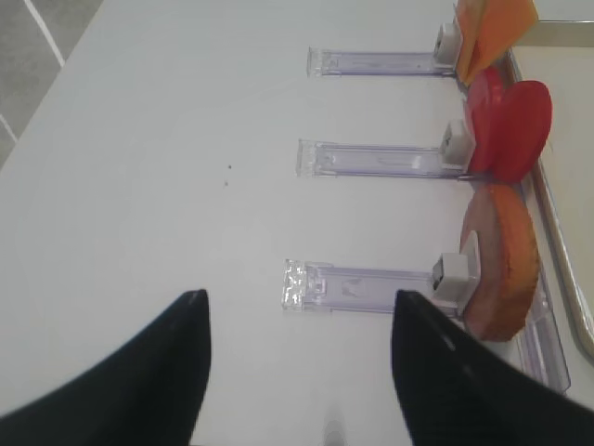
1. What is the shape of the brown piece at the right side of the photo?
The brown piece is a rounded disc.
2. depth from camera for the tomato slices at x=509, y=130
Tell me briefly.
The camera is separated from the tomato slices at x=509, y=130 by 332 millimeters.
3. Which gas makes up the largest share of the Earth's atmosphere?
Nitrogen
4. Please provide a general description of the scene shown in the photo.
The photo shows a white surface with several clear plastic strips lying on it. Orange, red and brown pieces are fitted with small white blocks near the right side, beside a pale tray. Two dark gripper fingers are visible at the bottom of the view.
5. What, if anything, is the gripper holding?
Nothing
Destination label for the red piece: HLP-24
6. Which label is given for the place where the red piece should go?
The label given for the red piece is HLP-24.
